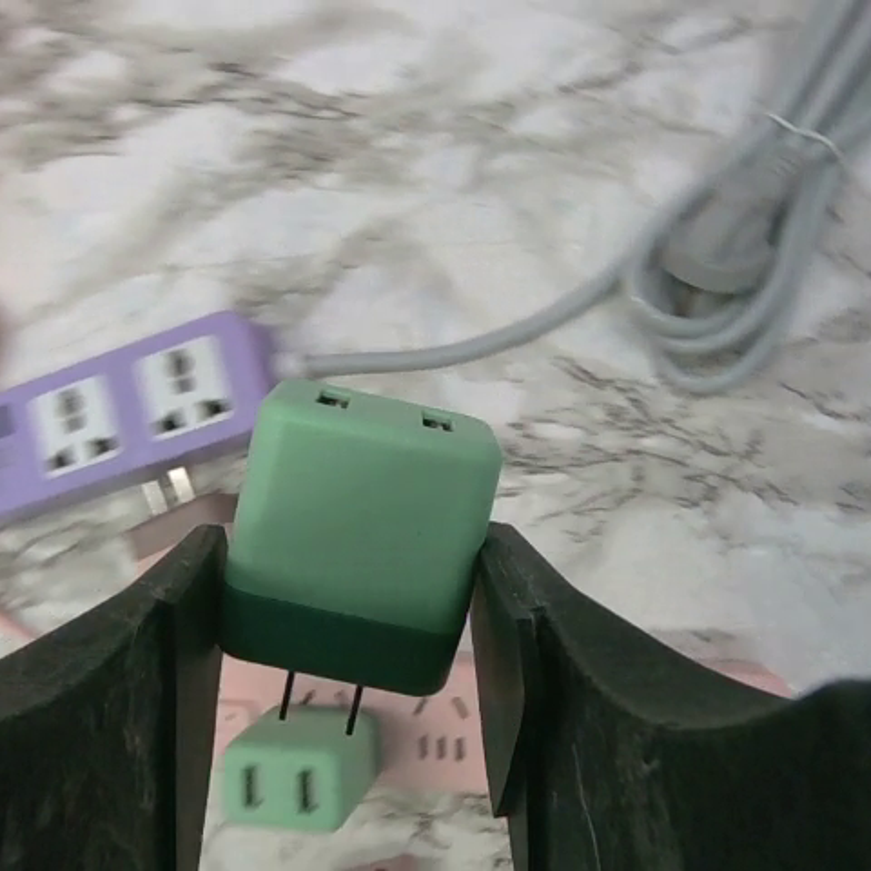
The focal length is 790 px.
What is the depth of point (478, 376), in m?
0.307
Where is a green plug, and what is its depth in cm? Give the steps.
Location: (371, 467)
Edges: (327, 678), (388, 398)
Size in pixels = sqrt((388 - 327)**2 + (678 - 398)**2) = 287 px
Physical size ~ 4.6 cm
Depth = focal length * physical size / size in pixels = 790 * 4.6 / 287 = 12.7 cm
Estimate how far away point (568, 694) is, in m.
0.077
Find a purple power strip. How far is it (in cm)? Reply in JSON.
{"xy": [146, 409], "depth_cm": 30.4}
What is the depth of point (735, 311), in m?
0.264
